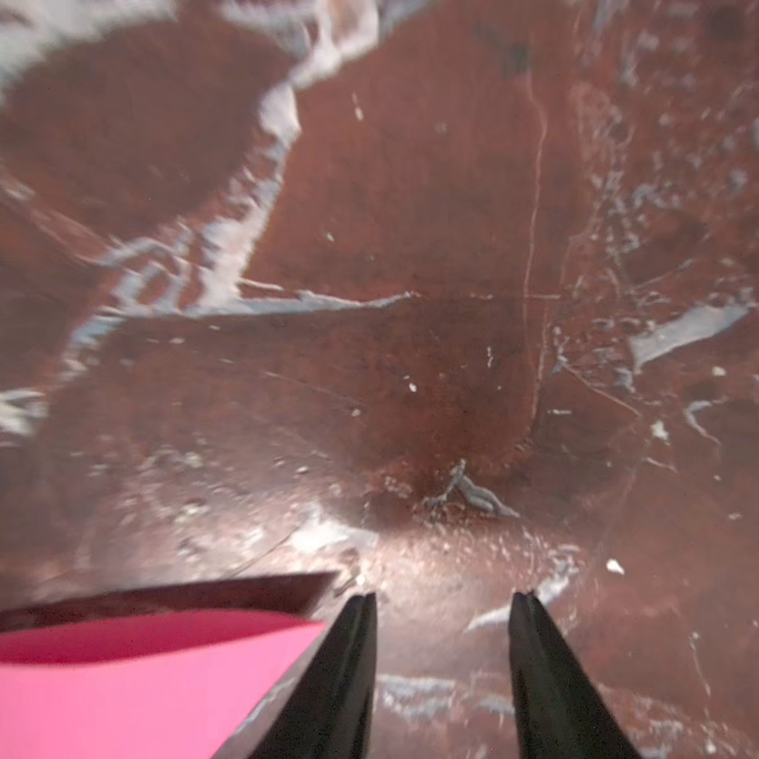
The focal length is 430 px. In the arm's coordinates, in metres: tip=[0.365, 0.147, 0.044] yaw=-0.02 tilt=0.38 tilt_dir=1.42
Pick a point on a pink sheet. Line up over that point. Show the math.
Pink sheet: pixel (131, 686)
Where the gripper would land: (436, 549)
Error right in the picture ≈ -0.086 m
Error up in the picture ≈ -0.034 m
Picture right, in the arm's axes = (cos(yaw), sin(yaw)) = (cos(-0.02), sin(-0.02)) = (1.000, -0.020)
Picture up, in the arm's axes = (-sin(yaw), cos(yaw)) = (0.020, 1.000)
Move = error right * picture right + error up * picture up = -0.086 * (1.000, -0.020) + (-0.034) * (0.020, 1.000) = (-0.087, -0.032) m
Goal = tip + move = (0.365, 0.147) + (-0.087, -0.032) = (0.278, 0.115) m
Length of the move = sqrt((-0.087)^2 + (-0.032)^2) = 0.093 m
Lined up before the move (within 0.02 m)? 0.093 >= 0.02, so no
